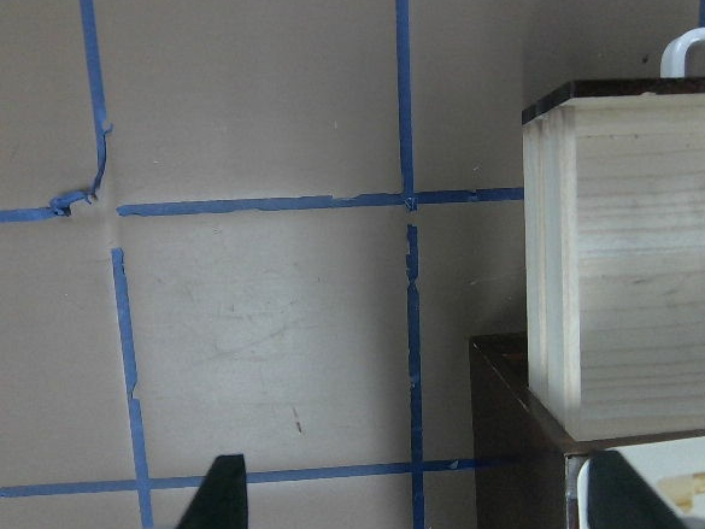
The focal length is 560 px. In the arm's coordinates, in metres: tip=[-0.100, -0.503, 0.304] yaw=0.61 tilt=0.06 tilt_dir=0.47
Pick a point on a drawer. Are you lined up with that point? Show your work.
Drawer: at (644, 266)
Spot straight below the gripper: (365, 291)
Offset right in the image ≈ 0.173 m
Offset up in the image ≈ 0.030 m
Image right, in the arm's axes = (cos(yaw), sin(yaw)) = (cos(0.61), sin(0.61)) = (0.820, 0.573)
Image up, in the arm's axes = (-sin(yaw), cos(yaw)) = (-0.573, 0.820)
Move = offset right · image right + offset up · image up = 0.173 · (0.820, 0.573) + 0.030 · (-0.573, 0.820) = (0.125, 0.124) m
Target = tip + move = (-0.100, -0.503) + (0.125, 0.124) = (0.025, -0.379) m
Length of the move = √(0.125² + 0.124²) = 0.176 m
Lined up (within 0.02 m)? 0.176 ≥ 0.02, so no
